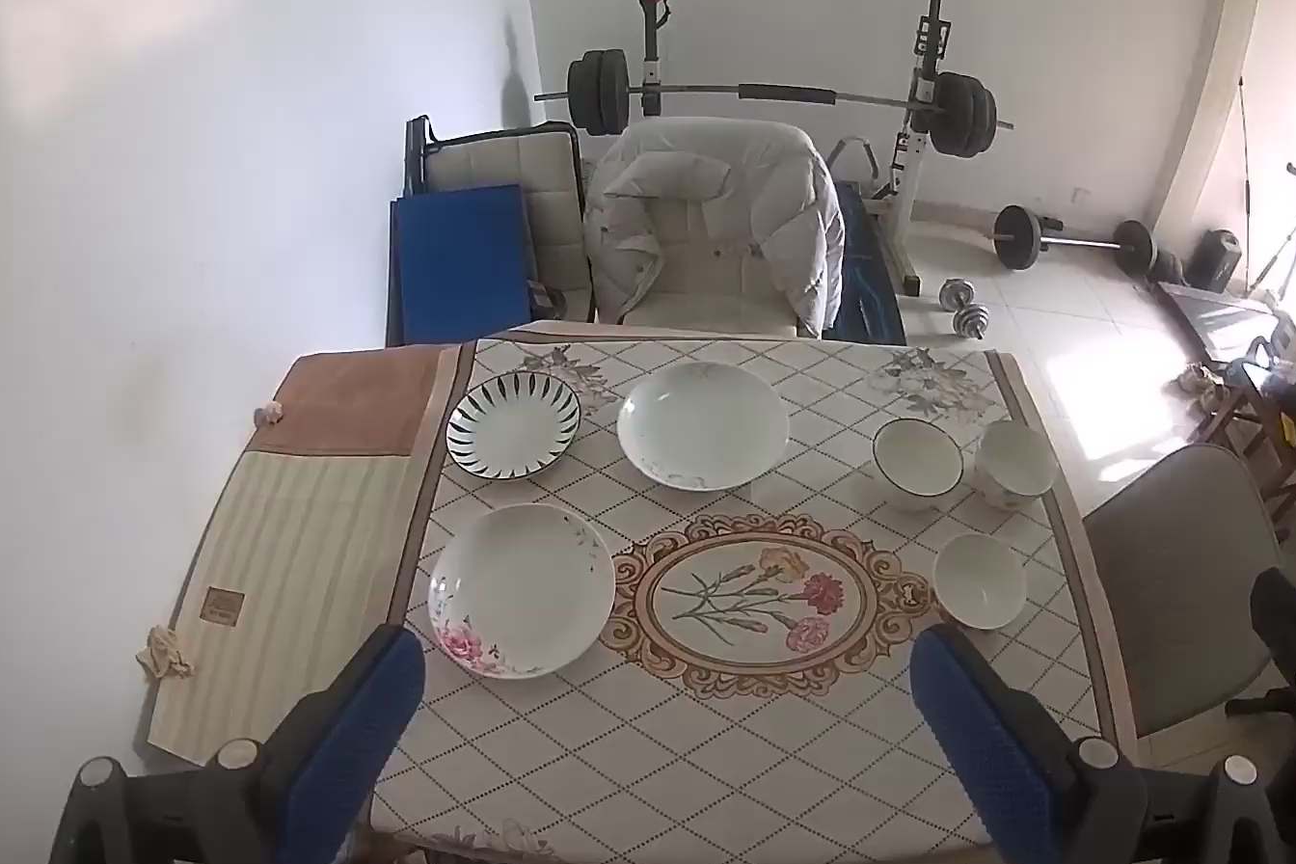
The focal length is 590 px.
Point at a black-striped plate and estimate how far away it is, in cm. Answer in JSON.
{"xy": [514, 422], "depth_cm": 77.6}
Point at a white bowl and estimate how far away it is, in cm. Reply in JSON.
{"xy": [519, 597], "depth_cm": 61.0}
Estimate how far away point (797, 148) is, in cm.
111.3
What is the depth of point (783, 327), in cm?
131.9
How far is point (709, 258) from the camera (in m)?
1.328
